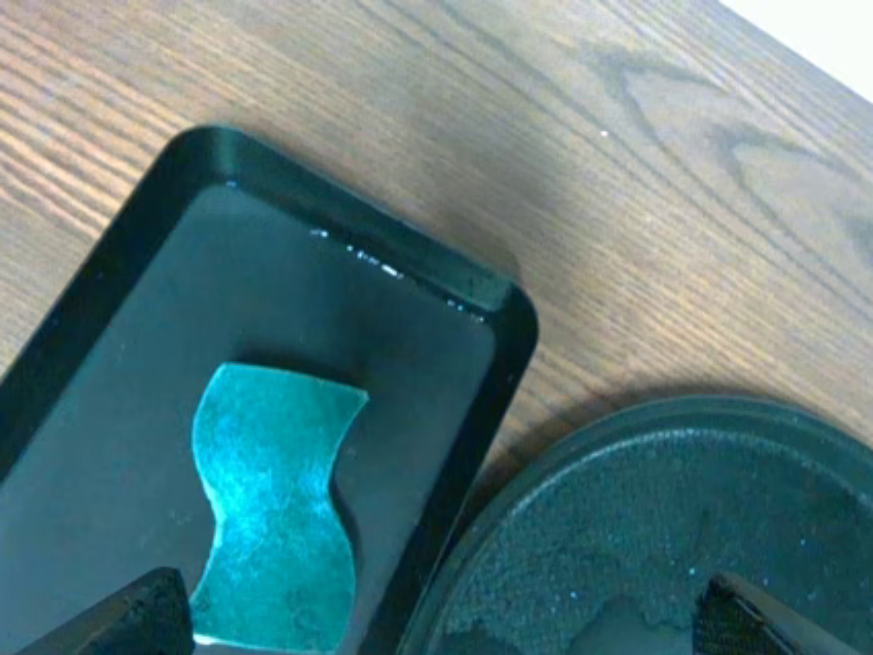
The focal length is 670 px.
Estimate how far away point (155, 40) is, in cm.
34.0
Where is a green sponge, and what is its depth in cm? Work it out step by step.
Location: (272, 596)
Edge pixels: (264, 648), (282, 371)
Apparent span = sqrt((282 - 264)^2 + (648 - 371)^2) = 278 px
Physical span: about 11.3 cm
Distance from the camera = focal length * physical span / apparent span = 670 * 11.3 / 278 = 27.2 cm
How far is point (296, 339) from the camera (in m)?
0.33
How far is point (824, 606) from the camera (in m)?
0.36
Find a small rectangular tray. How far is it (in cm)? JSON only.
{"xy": [249, 267], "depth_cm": 32.6}
